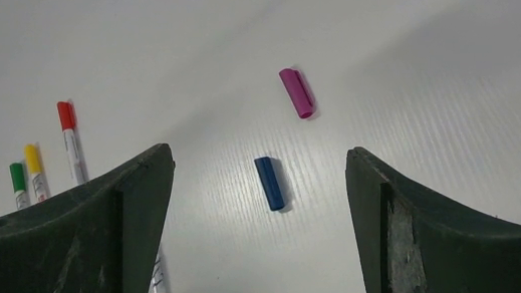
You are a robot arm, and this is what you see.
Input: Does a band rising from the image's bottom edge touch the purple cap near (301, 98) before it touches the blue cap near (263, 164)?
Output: No.
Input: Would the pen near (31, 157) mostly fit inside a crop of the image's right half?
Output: No.
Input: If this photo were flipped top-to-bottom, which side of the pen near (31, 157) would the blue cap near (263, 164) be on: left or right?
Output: Right.
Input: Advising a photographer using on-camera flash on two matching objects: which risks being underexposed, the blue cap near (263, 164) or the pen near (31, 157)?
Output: The pen.
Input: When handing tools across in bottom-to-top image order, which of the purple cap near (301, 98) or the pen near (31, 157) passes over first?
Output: The pen.
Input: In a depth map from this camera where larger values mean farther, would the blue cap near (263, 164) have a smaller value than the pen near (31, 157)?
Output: Yes.
